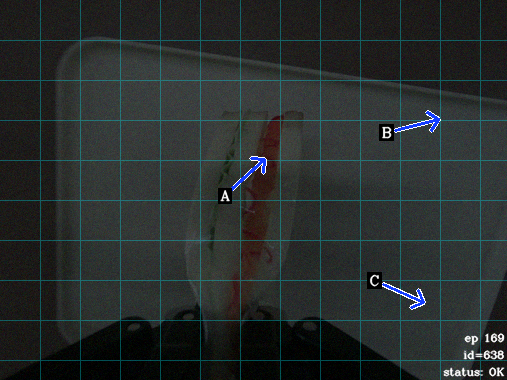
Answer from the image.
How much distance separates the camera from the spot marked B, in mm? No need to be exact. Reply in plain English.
About 241 mm from the camera.
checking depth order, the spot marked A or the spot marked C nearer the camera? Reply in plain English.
The spot marked A, by the look of it.
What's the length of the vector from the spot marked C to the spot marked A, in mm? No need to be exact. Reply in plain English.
Roughly 232 mm in a straight line.
